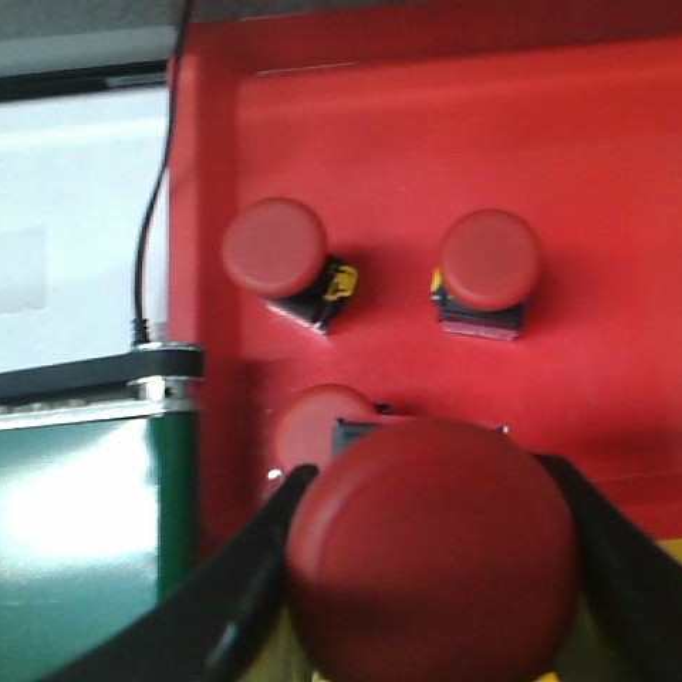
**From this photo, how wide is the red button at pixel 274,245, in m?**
about 0.036 metres

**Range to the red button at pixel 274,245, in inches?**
about 10.0 inches

